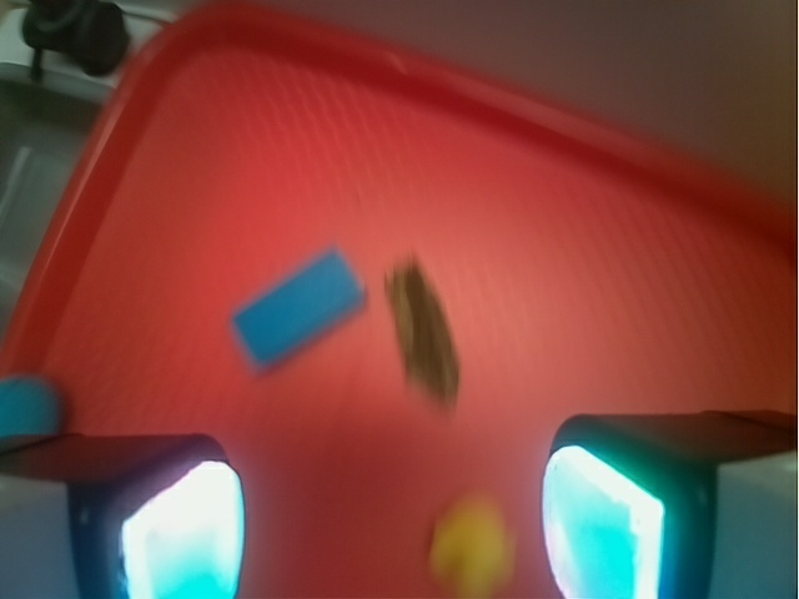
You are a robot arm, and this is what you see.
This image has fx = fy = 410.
- What's the depth of the blue block in this frame? Round it. Tell me briefly.
- 19 cm from the camera.
- What would a ruler say the wood chip is, lengthwise? Round it. Tell me briefly.
- 7 cm, roughly.
- Could a parallel gripper set to 1 cm close around the wood chip? True or false?
- false
